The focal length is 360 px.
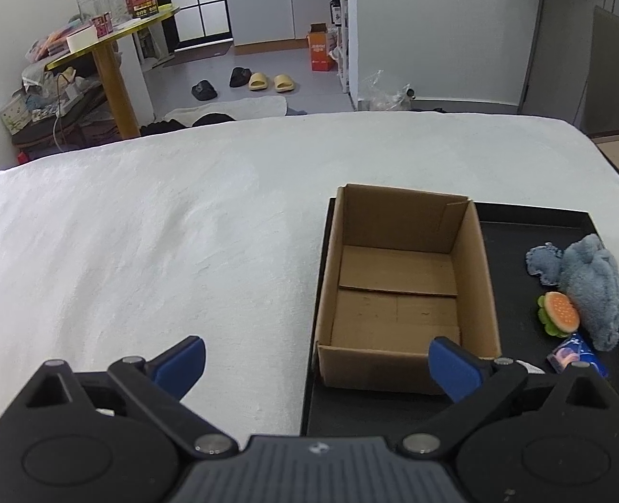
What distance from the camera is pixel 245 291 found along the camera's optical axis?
0.45m

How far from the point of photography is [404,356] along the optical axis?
255 mm

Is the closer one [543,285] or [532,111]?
[543,285]

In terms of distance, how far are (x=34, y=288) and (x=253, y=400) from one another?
0.44 metres

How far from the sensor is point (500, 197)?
52.9 centimetres

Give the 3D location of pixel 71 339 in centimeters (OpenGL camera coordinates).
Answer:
(-33.2, -12.1, -40.5)

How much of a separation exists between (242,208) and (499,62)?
164.8 centimetres

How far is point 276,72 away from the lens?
2.12 m

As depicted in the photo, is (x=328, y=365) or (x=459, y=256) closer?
(x=328, y=365)

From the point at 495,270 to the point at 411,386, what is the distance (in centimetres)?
22.1

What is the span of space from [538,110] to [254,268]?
1761mm

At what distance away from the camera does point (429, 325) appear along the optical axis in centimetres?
36.8

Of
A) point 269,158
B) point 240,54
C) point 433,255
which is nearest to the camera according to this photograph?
point 433,255

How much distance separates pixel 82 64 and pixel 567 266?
183.4cm

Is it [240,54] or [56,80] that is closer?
[56,80]

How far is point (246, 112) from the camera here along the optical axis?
1.69m

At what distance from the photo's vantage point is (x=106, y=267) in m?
0.49

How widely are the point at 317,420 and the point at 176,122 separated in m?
1.59

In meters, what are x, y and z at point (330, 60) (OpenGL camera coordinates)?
(0.125, 1.196, -1.999)

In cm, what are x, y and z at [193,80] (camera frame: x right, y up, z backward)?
(-82.1, 120.0, -220.2)

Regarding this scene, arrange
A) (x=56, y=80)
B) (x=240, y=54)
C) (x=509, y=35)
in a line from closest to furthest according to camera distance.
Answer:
(x=56, y=80) → (x=509, y=35) → (x=240, y=54)

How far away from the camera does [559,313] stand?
1.106 feet

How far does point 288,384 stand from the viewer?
355 millimetres
